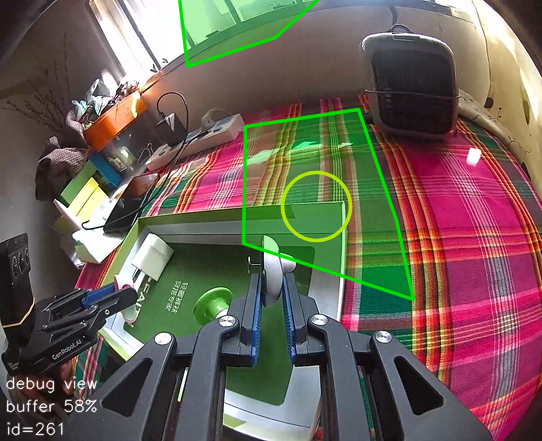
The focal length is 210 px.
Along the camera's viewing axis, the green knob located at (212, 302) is 0.13 metres out.
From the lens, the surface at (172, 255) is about 0.21 metres away.
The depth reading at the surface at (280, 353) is 0.12 metres.
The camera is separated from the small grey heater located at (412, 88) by 0.15 metres.
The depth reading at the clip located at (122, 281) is 0.17 metres.
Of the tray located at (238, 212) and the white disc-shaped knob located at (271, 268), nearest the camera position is the white disc-shaped knob.
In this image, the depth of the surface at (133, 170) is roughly 0.52 metres.
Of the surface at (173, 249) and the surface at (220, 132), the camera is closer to the surface at (173, 249).
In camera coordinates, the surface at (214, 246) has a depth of 0.20 metres.
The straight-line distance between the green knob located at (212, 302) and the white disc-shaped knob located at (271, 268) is 0.05 metres.
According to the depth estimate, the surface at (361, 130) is 0.24 metres from the camera.
